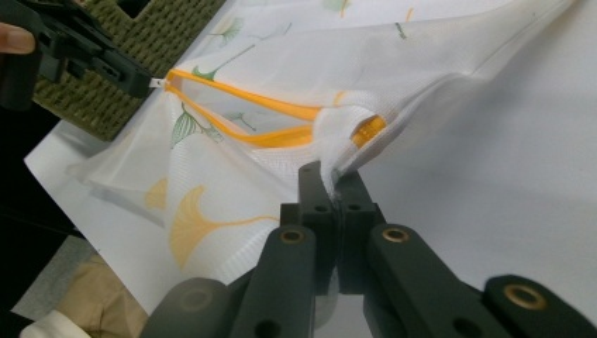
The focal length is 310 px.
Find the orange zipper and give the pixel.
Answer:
(282, 138)

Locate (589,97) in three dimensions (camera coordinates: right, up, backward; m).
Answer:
(0.152, 0.037, -0.159)

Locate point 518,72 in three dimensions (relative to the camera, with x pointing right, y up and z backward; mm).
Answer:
(135, 58, -185)

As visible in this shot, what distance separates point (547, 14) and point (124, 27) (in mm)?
438

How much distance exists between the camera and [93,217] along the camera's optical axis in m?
0.334

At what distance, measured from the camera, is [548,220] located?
0.141 m

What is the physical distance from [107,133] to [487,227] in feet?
1.426

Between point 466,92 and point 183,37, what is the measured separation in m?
0.400

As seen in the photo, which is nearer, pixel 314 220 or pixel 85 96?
pixel 314 220

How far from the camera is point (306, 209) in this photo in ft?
0.268

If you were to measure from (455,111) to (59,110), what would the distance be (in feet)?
1.401

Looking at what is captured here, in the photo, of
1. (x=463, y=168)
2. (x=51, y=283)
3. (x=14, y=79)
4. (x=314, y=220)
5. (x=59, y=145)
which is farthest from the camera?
(x=51, y=283)

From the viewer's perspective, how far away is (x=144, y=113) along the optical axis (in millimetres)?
405

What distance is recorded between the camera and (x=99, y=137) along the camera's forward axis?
39.7 cm

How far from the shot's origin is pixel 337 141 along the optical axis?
125 mm

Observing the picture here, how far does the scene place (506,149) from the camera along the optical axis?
0.543 feet

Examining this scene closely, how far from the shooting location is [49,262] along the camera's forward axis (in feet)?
5.235
